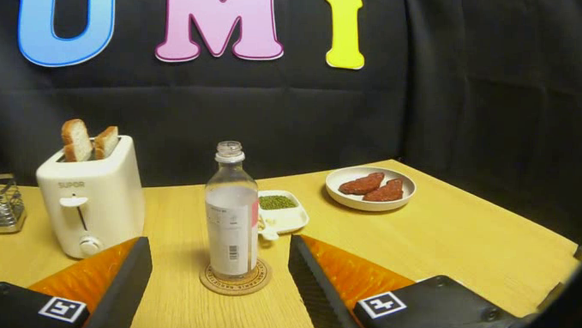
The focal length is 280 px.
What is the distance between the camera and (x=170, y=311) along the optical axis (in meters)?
0.259

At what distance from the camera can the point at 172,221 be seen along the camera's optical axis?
45.1cm

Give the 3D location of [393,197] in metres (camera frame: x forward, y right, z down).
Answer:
(0.554, 0.213, 0.084)

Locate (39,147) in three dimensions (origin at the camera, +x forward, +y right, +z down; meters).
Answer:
(0.482, -0.600, -0.022)

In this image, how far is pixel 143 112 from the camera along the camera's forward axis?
0.591 m

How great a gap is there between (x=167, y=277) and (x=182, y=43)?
1.922 feet

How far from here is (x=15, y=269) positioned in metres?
0.224

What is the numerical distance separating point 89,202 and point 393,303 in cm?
32.7

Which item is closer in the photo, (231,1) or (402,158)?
(231,1)

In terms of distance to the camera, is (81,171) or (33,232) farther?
(33,232)

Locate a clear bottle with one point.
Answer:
(232, 217)

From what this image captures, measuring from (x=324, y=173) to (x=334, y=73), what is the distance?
37.3 cm

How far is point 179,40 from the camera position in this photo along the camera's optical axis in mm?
576

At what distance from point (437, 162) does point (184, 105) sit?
3.237ft

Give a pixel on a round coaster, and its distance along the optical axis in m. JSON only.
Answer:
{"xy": [235, 280], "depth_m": 0.324}

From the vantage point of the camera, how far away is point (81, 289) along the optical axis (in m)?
0.078

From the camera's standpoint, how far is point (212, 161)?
722 millimetres

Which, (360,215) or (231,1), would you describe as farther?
(231,1)

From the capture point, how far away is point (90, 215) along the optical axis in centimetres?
27.1
